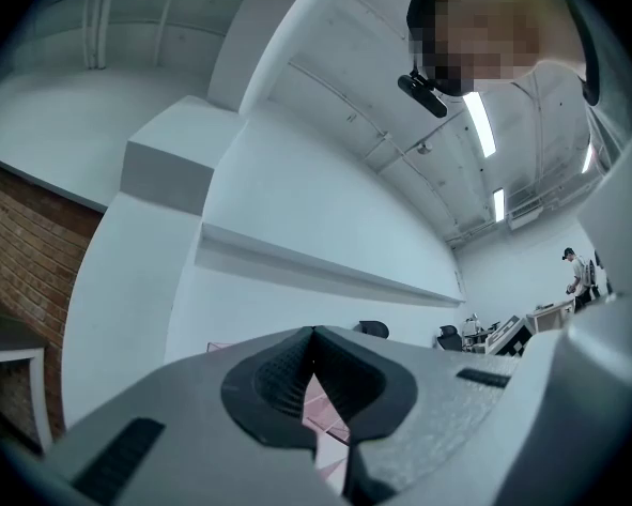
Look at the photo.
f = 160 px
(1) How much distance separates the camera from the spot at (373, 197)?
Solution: ~68.0 in
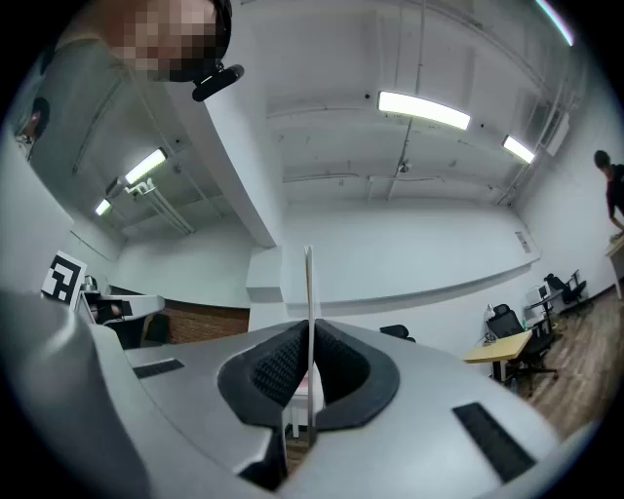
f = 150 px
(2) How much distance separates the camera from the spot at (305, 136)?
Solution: ~70.3 in
